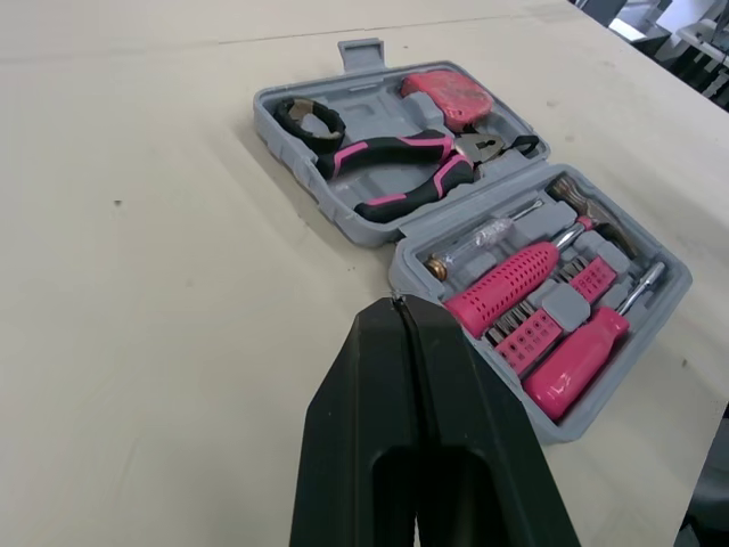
camera range to the case near <456, 218>	24.4 cm
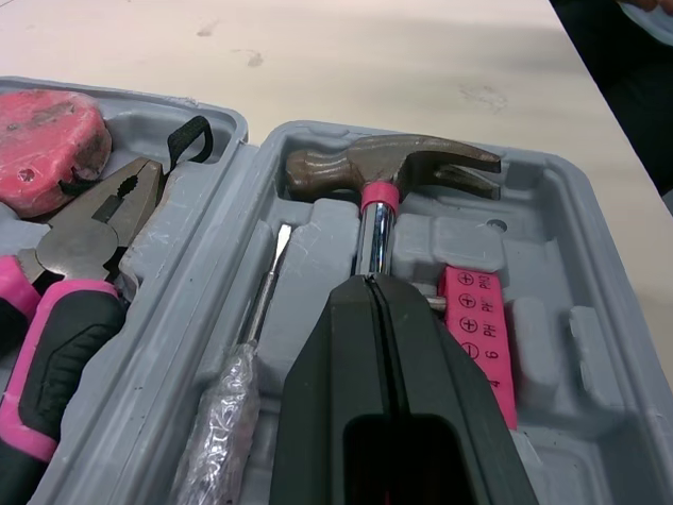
camera range to the surface at <560, 212>	14.1 cm
